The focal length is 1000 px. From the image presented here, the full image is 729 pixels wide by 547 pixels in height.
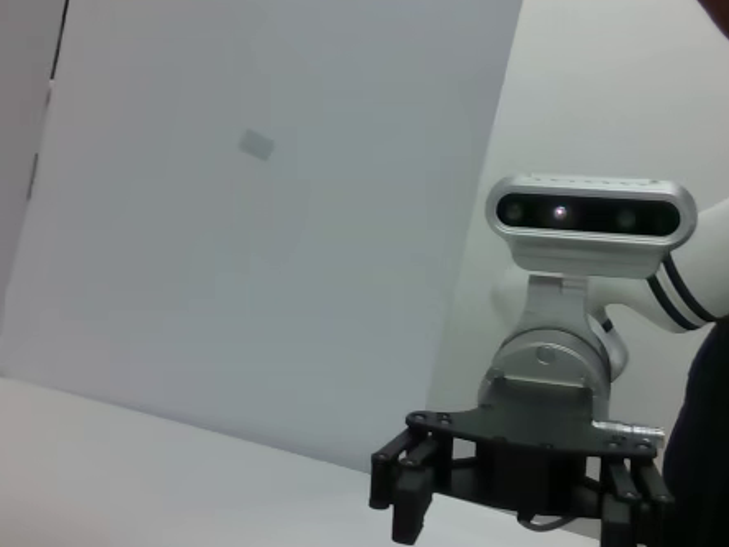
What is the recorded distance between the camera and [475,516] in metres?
0.84

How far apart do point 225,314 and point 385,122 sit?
225 millimetres

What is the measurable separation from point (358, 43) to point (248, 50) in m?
0.10

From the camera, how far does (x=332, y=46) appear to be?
2.905 feet

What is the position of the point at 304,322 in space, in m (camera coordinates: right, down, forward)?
(-0.054, 0.045, 0.900)

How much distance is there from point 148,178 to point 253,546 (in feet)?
1.26

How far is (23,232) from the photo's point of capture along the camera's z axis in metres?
0.92

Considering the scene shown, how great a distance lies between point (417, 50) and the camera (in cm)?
87.8

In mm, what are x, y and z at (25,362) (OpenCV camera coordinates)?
(-316, 83, 924)

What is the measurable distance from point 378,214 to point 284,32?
0.601ft

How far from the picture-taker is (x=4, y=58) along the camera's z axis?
2.702 feet

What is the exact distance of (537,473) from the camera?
1.353 ft

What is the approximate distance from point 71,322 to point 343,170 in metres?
0.29

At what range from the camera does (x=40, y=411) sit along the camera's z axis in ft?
2.77

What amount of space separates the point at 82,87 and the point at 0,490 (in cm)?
40.3

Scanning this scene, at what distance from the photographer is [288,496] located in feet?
2.55

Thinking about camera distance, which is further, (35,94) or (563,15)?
(563,15)

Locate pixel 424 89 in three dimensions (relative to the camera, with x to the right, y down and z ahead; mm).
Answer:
(52, -161, 879)

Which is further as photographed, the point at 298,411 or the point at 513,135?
the point at 513,135

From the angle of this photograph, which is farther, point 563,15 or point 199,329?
point 563,15

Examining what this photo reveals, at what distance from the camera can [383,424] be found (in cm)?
89.6
